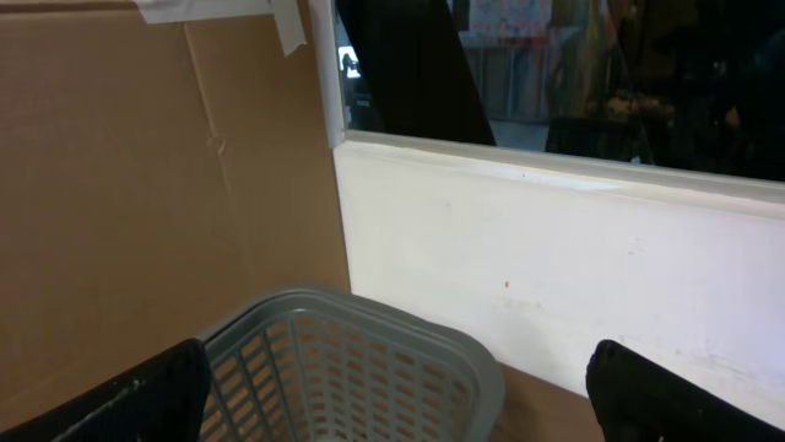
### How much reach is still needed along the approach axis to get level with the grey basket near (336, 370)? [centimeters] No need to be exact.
29

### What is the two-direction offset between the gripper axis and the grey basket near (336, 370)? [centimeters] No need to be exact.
left by 7 / down by 31

